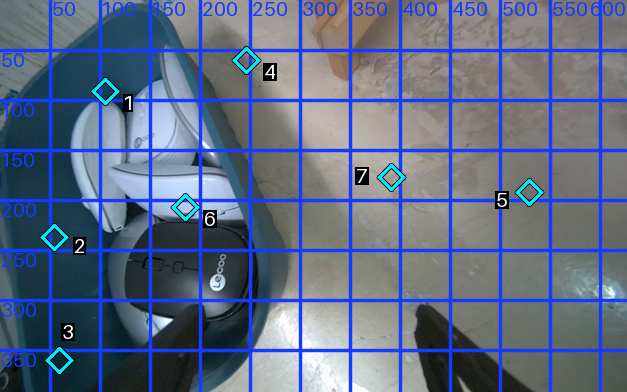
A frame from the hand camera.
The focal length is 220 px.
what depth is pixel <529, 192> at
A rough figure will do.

14 cm

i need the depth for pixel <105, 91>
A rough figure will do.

19 cm

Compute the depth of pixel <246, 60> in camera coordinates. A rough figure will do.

21 cm

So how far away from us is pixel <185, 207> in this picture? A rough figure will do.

15 cm

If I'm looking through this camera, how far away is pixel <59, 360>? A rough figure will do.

15 cm

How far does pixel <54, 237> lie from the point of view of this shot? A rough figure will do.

17 cm

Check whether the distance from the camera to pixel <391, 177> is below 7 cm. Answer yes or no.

no

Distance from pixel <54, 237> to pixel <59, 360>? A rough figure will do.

8 cm

